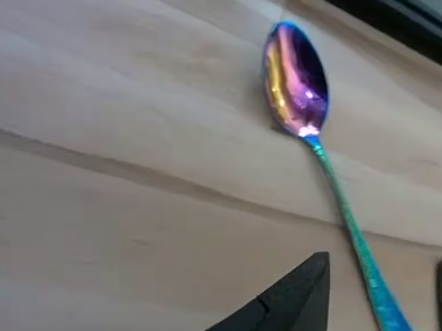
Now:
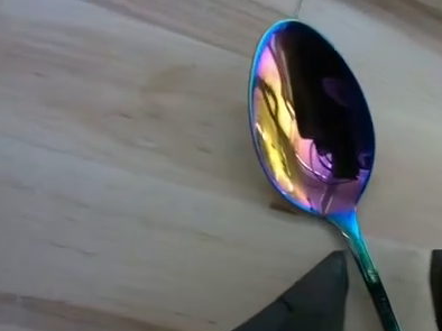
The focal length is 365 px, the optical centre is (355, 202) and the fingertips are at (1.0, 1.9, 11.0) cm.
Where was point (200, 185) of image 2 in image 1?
[229, 111]
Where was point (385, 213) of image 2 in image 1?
[336, 140]
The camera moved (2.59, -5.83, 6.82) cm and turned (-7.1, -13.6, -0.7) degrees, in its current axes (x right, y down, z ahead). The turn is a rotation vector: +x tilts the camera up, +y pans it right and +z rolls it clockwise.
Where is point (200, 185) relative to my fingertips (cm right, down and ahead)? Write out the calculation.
Match in image 1: (229, 111)
Lens distortion: small
With the camera's turn undone = (229, 111) rotated by (7.1, 13.6, 0.7) degrees = (319, 66)
Parallax in x = 319 − 200 = 119 px
Pixels from centre = 319 − 355 = -36 px
Depth = (focal length × move right − pixels from centre × move ahead) / parallax = (365 × 2.59 − (-36) × 6.82) / 119 = (945.35 − (-245.52)) / 119 = 1190.87 / 119 = 10.0 cm
Right of the camera = (x − centre x) × depth / focal length = (200 − 355) × 10.0 / 365 = -4.2 cm
Down from the camera = (y − centre y) × depth / focal length = (185 − 202) × 10.0 / 365 = -0.5 cm
Offset = (right, down, depth) − fingertips = (-4.2, -0.5, 10.0) − (1.0, 1.9, 11.0) = (-5.2, -2.4, -1.0) cm
Would closing now pinch that exact spot? no
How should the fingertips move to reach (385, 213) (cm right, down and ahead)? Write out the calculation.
Match in image 1: (336, 140)
Lens distortion: small
With the camera's turn undone = (336, 140) rotated by (7.1, 13.6, 0.7) degrees = (425, 91)
Parallax in y = 91 − 213 = -122 px
Pixels from centre = 91 − 202 = -111 px
Depth = (focal length × move down − pixels from centre × move ahead) / parallax = (365 × (-5.83) − (-111) × 6.82) / (-122) = (-2127.95 − (-757.02)) / (-122) = -1370.93 / (-122) = 11.2 cm
Right of the camera = (x − centre x) × depth / focal length = (385 − 355) × 11.2 / 365 = 0.9 cm
Down from the camera = (y − centre y) × depth / focal length = (213 − 202) × 11.2 / 365 = 0.3 cm
Offset = (right, down, depth) − fingertips = (0.9, 0.3, 11.2) − (1.0, 1.9, 11.0) = (-0.1, -1.6, 0.2) cm
Would closing now pinch that exact spot? maybe
